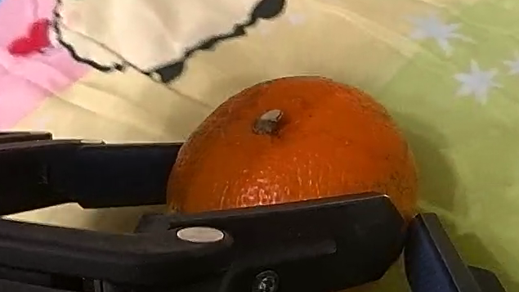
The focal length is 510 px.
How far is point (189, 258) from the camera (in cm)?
6.4
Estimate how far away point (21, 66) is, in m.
0.254
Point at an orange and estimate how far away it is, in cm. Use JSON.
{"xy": [295, 137], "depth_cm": 11.1}
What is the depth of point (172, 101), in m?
0.209
